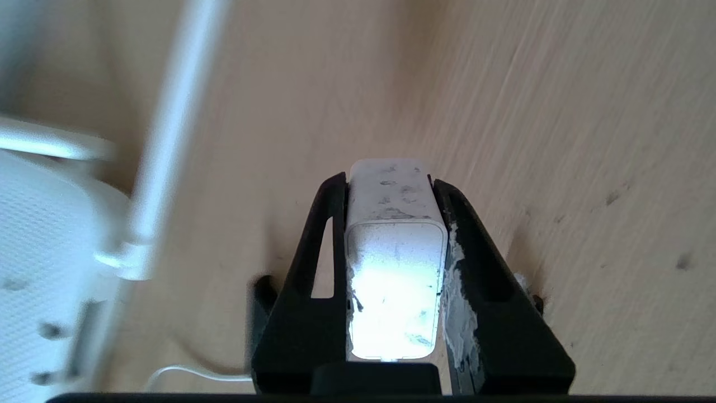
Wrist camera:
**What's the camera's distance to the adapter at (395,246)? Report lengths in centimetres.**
9.8 centimetres

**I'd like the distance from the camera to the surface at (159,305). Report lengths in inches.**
9.8 inches

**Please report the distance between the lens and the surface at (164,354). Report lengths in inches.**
9.8 inches

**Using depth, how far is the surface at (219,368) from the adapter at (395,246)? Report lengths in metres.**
0.203 metres

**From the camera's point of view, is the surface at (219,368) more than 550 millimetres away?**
no

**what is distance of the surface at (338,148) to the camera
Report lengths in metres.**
0.221 metres

